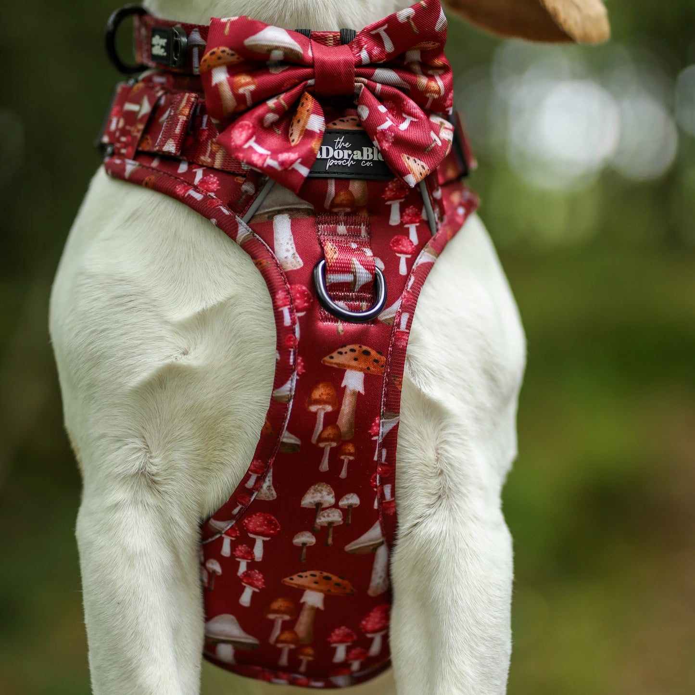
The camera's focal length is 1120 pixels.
> What distance separates the point at (405,275) from the camera?
Options: 22.7 inches | 44.9 inches
22.7 inches
> I'd like the distance from the camera to the bow tie knot @ (333,70).
Options: 5.2 inches | 10.7 inches | 45.5 inches | 22.1 inches
22.1 inches
> From the camera, how far is the brand label tag @ (349,157)?
Options: 22.7 inches | 12.8 inches
22.7 inches
> How much distance separates the camera from the point at (414,442)?
Options: 6.1 inches | 22.8 inches | 11.8 inches
22.8 inches
> How far away does the metal d-ring @ (345,311) sit from the point where this was shot?
Options: 39.8 inches | 21.8 inches | 72.5 inches
21.8 inches
> How far off is the brand label tag @ (349,157) from the point at (414,442)?
Options: 42.0 inches | 21.9 inches | 11.4 inches | 5.9 inches
5.9 inches
